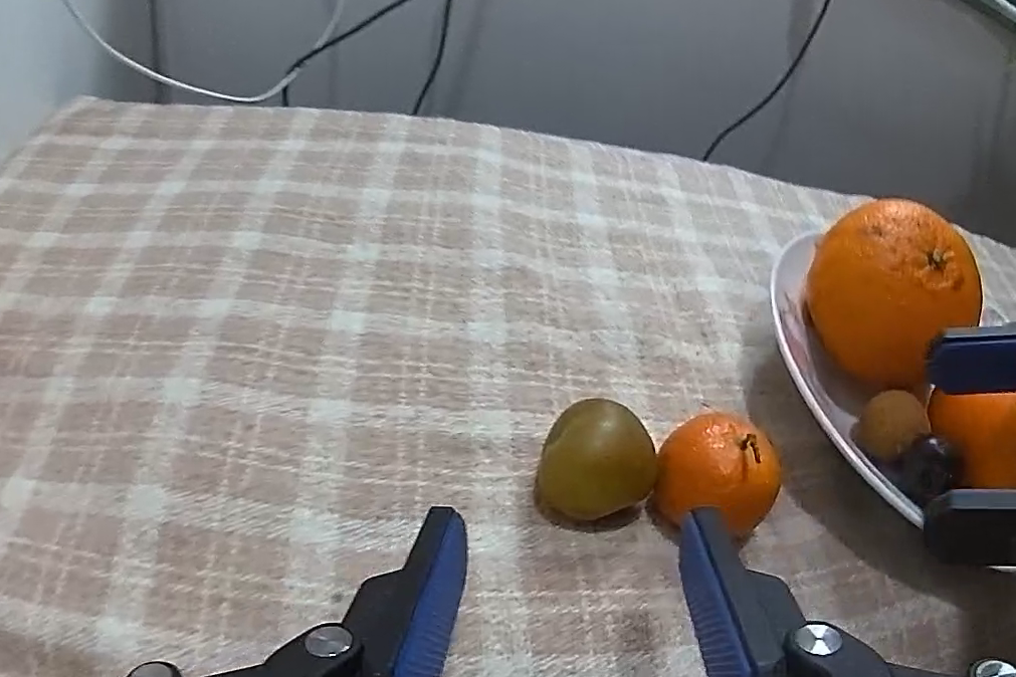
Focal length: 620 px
Question: What's the grasp width for the greenish-brown fruit @ column 599, row 460? A rough figure will do.
Answer: I'd say 0.03m.

Question: Which is closer: the plate @ column 845, row 397, the greenish-brown fruit @ column 599, row 460?
Answer: Pretty sure it's the greenish-brown fruit.

Question: distance the small orange @ column 717, row 460 and the plate @ column 845, row 397
A rough figure will do.
Answer: It's about 0.10m.

